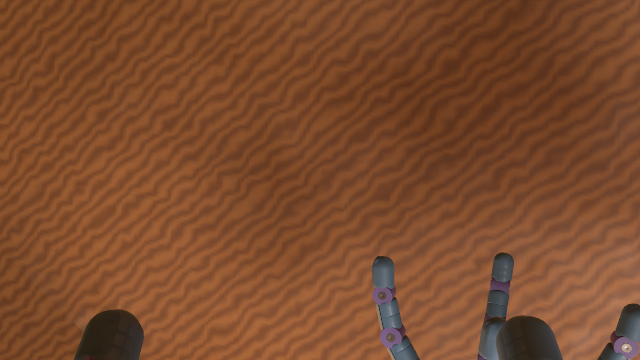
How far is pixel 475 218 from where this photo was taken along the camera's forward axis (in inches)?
45.20

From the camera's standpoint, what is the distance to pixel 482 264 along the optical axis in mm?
1155

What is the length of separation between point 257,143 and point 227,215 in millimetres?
177

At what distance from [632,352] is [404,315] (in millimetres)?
741

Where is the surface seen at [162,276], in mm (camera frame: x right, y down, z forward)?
(-366, 224, 1318)

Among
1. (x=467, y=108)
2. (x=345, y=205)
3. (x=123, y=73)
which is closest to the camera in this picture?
(x=467, y=108)

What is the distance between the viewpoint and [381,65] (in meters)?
1.155

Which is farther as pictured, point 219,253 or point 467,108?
point 219,253

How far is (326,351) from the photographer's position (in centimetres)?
125.0

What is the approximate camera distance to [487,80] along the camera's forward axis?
3.655ft

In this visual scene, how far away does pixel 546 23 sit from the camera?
1.079 m

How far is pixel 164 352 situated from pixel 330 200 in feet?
1.798

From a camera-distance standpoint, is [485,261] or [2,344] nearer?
[485,261]

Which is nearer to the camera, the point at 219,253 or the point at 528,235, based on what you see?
the point at 528,235

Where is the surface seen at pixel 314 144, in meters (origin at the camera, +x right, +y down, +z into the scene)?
(-0.012, -0.075, 1.204)

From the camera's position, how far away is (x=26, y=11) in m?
1.319

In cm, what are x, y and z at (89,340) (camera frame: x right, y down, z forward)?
(-8.1, 5.7, 20.0)

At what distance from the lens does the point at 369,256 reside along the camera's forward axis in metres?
1.205

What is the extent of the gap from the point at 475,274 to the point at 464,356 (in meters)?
0.177

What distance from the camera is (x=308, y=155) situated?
1210mm

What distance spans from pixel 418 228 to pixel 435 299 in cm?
15.4

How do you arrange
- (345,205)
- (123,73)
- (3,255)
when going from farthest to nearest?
(3,255) > (123,73) > (345,205)

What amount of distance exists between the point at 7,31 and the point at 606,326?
146.4 cm
